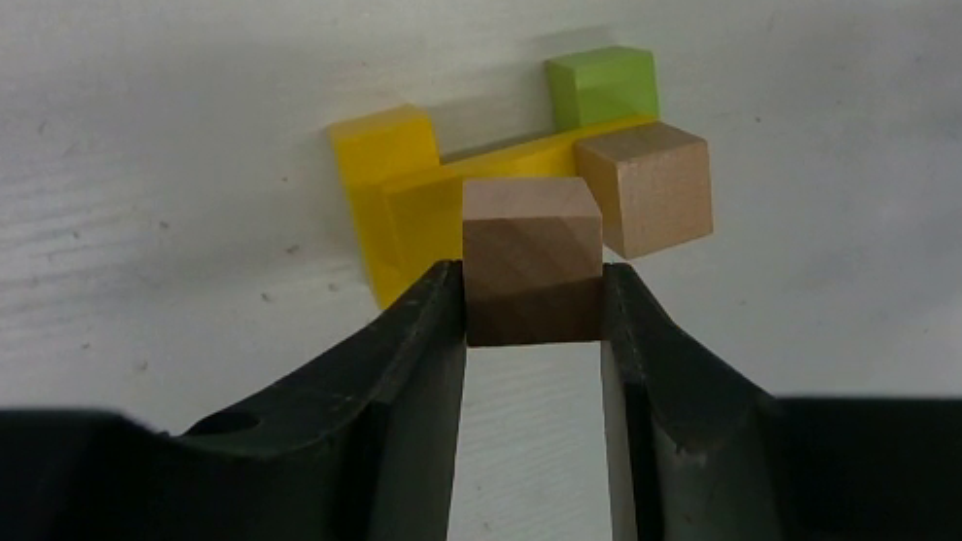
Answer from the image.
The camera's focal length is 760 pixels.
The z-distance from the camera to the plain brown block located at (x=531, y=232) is 14 centimeters.
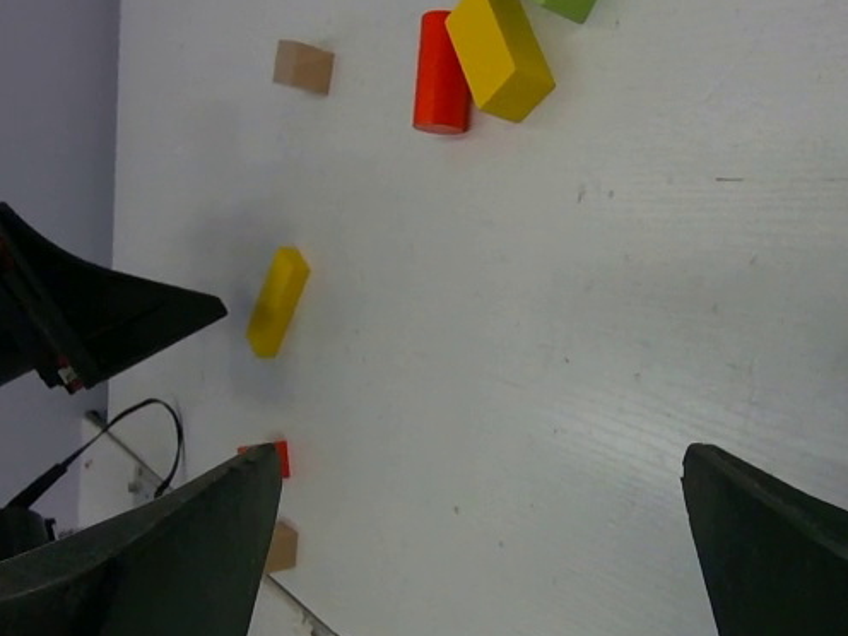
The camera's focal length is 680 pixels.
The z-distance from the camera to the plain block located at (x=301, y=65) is 39 centimeters.
